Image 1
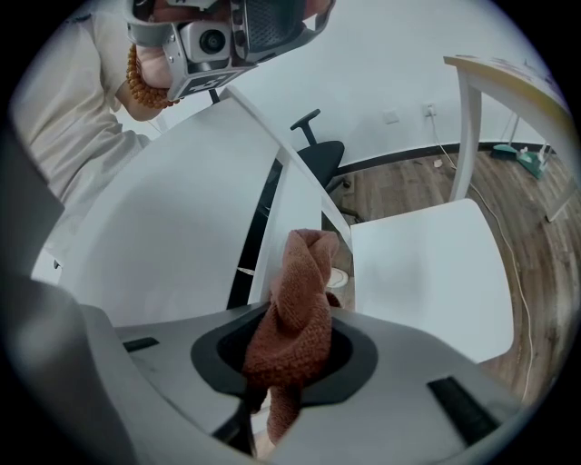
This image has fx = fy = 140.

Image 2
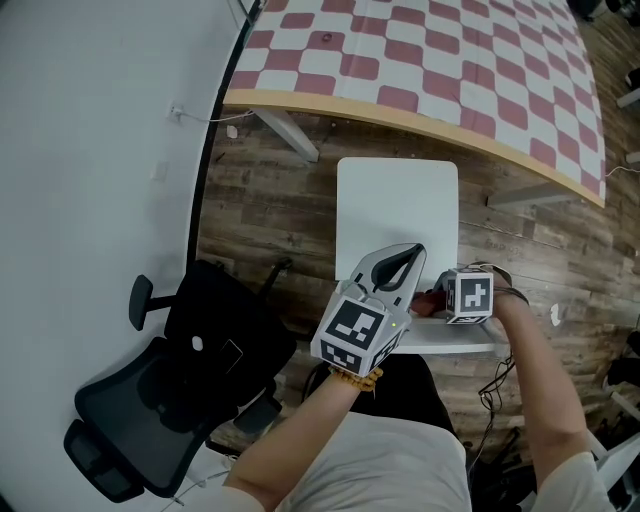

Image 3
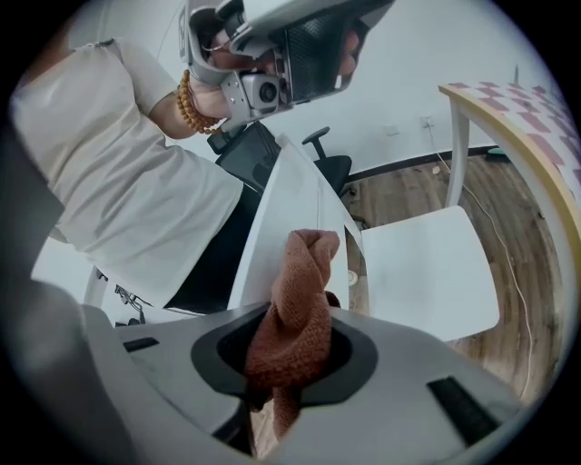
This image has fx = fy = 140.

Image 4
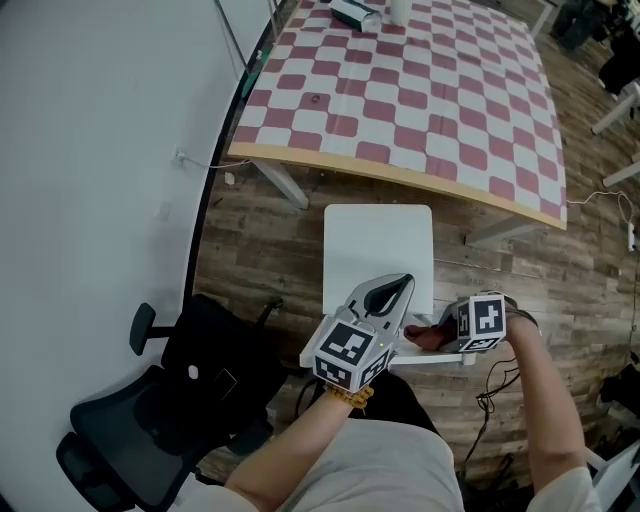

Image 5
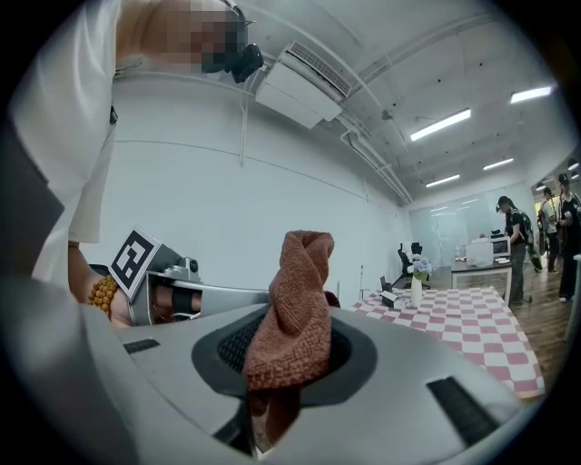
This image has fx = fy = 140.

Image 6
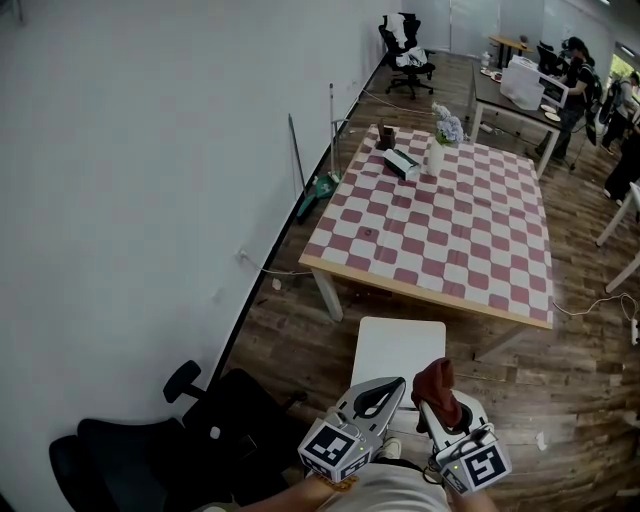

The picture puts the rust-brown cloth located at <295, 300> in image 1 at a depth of eight centimetres.
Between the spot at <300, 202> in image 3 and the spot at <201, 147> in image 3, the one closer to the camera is the spot at <300, 202> in image 3.
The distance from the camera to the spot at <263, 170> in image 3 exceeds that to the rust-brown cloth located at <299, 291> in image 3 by eighty-nine centimetres.
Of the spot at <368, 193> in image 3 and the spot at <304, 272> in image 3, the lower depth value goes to the spot at <304, 272> in image 3.
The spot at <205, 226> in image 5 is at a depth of ninety-two centimetres.
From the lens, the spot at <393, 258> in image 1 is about thirty centimetres away.
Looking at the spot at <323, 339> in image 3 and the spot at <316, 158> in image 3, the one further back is the spot at <316, 158> in image 3.
